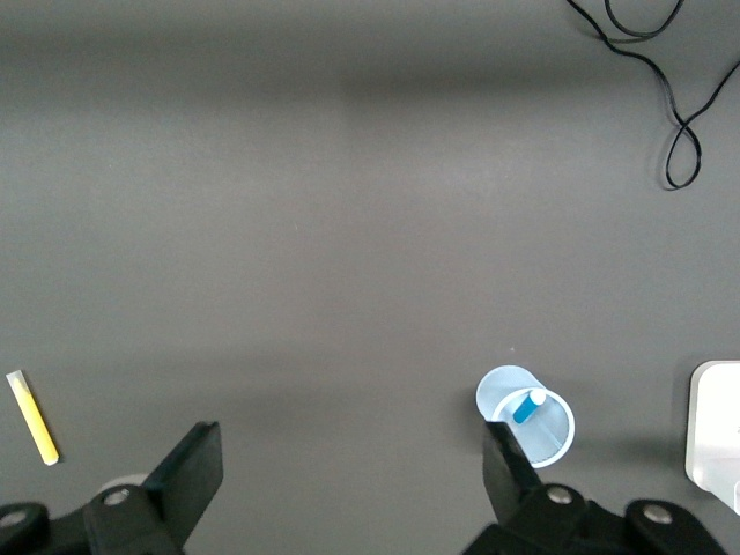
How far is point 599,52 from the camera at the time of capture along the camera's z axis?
0.515 m

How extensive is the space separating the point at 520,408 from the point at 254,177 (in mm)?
409

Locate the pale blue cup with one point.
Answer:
(554, 437)

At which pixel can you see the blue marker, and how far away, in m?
[526,407], 0.482 m

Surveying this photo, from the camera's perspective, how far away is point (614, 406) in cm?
56.7

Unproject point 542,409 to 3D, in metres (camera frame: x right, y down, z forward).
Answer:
(0.198, 0.153, 0.520)

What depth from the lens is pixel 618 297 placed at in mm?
549

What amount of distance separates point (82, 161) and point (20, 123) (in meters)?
0.086

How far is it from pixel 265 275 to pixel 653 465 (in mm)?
556

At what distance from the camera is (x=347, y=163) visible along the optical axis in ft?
1.762

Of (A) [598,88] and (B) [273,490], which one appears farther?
(B) [273,490]

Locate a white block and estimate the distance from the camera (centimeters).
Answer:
(718, 434), 55.6 centimeters

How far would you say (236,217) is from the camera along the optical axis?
54.8cm

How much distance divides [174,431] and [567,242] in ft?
1.829

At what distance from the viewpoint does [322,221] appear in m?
0.546

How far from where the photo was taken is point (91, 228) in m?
0.554

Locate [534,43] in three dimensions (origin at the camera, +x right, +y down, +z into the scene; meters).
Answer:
(0.188, -0.274, 0.515)

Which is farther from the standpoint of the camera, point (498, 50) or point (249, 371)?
point (249, 371)

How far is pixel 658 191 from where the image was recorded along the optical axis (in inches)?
20.95
